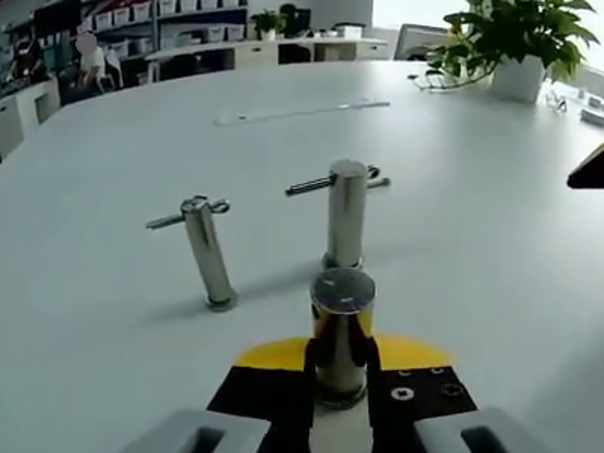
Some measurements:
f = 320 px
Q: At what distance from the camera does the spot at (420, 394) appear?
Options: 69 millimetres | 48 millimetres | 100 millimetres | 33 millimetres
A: 69 millimetres
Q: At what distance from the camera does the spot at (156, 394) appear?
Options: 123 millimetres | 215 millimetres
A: 123 millimetres
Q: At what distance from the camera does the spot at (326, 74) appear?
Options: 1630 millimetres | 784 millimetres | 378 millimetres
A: 784 millimetres
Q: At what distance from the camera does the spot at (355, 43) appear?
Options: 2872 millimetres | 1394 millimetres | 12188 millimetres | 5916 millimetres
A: 2872 millimetres
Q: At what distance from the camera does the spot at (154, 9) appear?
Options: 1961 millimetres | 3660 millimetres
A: 3660 millimetres
